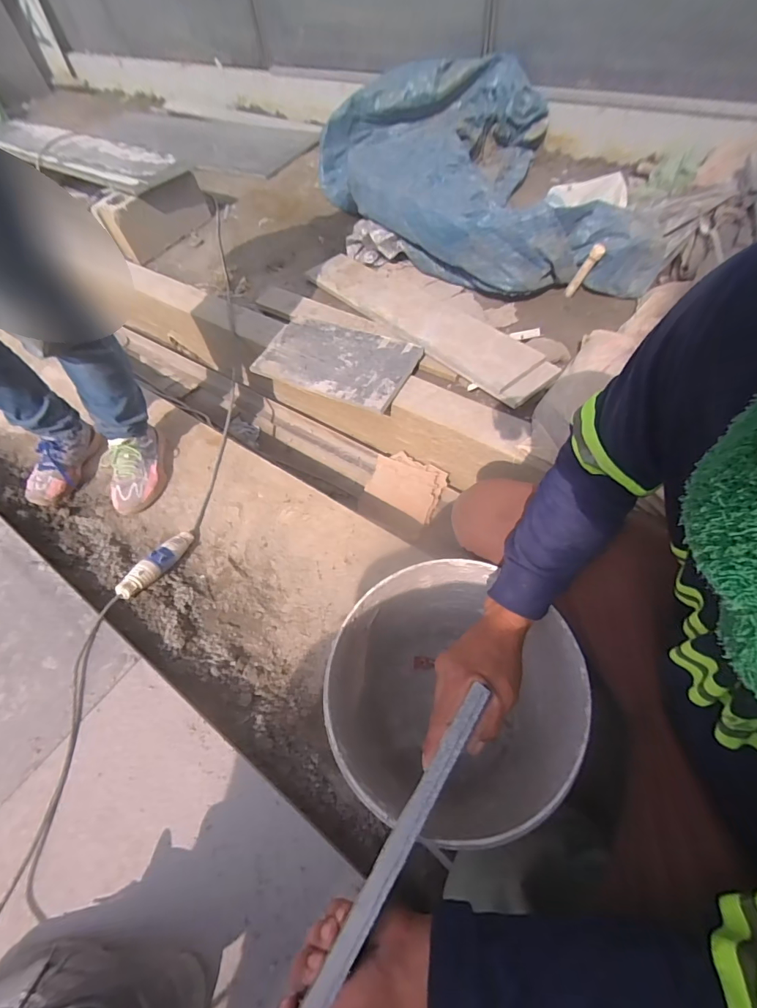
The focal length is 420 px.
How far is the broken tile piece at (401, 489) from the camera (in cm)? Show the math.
Edge pixels: (374, 469), (440, 502)
Physical size ≈ 20.6 cm
Size in pixels = √((440 - 374)² + (502 - 469)²) = 74 px
Depth = focal length · physical size / size in pixels = 420 · 20.6 / 74 = 116.9 cm
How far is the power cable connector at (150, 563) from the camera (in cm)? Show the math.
Edge pixels: (116, 596), (193, 536)
Physical size ≈ 20.5 cm
Size in pixels = √((193 - 116)² + (596 - 536)²) = 98 px
Depth = focal length · physical size / size in pixels = 420 · 20.5 / 98 = 87.9 cm
